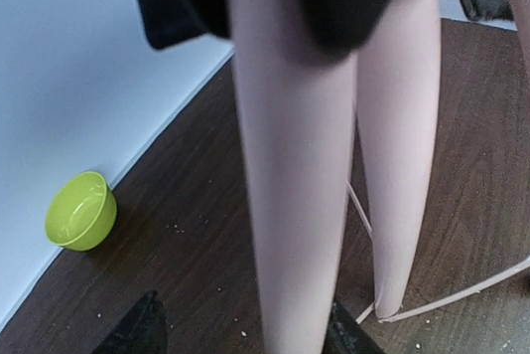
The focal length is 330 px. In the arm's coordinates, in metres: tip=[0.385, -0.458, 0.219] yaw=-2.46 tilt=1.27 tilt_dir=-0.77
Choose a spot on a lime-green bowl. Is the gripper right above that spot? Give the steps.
Lime-green bowl: pixel (81, 213)
Going straight down, the gripper lands: below the picture
Error right in the picture ≈ -0.305 m
Error up in the picture ≈ 0.207 m
Picture right, in the arm's axes = (cos(yaw), sin(yaw)) = (cos(-2.46), sin(-2.46)) = (-0.777, -0.630)
Picture up, in the arm's axes = (-sin(yaw), cos(yaw)) = (0.630, -0.777)
Move = error right × picture right + error up × picture up = -0.305 × (-0.777, -0.630) + 0.207 × (0.630, -0.777) = (0.367, 0.031) m
Target = tip + move = (0.385, -0.458) + (0.367, 0.031) = (0.752, -0.427) m
Distance to move = √(0.367² + 0.031²) = 0.368 m
Lined up (within 0.02 m)? 0.368 ≥ 0.02, so no
